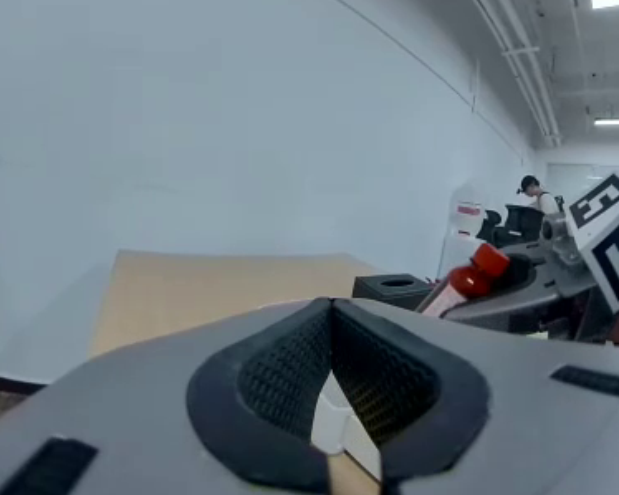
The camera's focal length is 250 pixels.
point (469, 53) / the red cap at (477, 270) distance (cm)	274
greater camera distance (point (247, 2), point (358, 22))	point (358, 22)
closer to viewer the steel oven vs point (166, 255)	steel oven not visible
